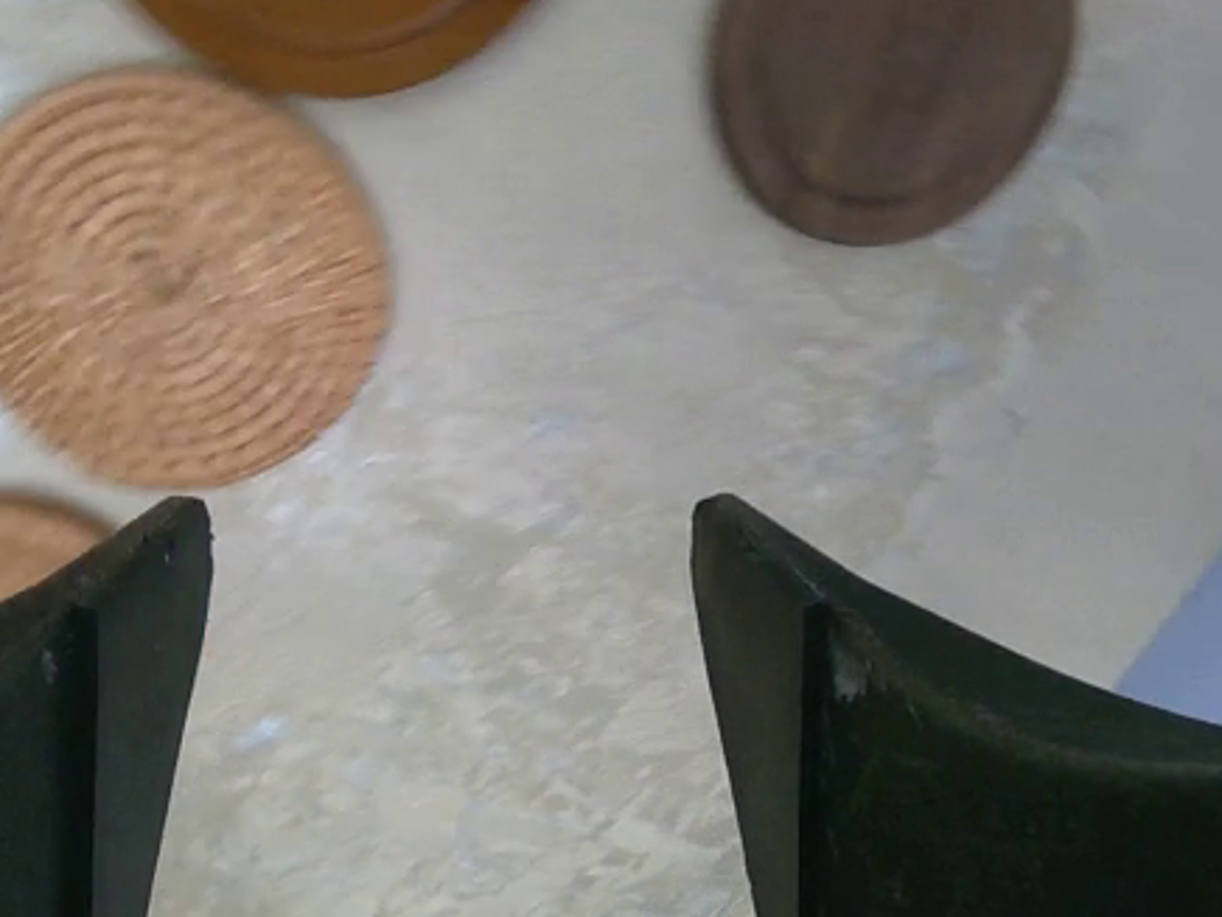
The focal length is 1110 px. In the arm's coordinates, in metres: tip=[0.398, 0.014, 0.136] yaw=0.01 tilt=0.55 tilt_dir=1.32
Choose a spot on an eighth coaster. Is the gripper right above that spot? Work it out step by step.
Eighth coaster: at (895, 40)
Going straight down, the gripper lands at: (376, 289)
Gap right in the picture ≈ 0.123 m
Gap up in the picture ≈ 0.055 m
Picture right, in the arm's axes = (cos(yaw), sin(yaw)) = (cos(0.01), sin(0.01)) = (1.000, 0.010)
Picture up, in the arm's axes = (-sin(yaw), cos(yaw)) = (-0.010, 1.000)
Move = gap right × picture right + gap up × picture up = 0.123 × (1.000, 0.010) + 0.055 × (-0.010, 1.000) = (0.122, 0.056) m
New position = tip + move = (0.398, 0.014) + (0.122, 0.056) = (0.520, 0.070) m
Distance to move = √(0.122² + 0.056²) = 0.134 m
Lined up (within 0.02 m)? 0.134 ≥ 0.02, so no
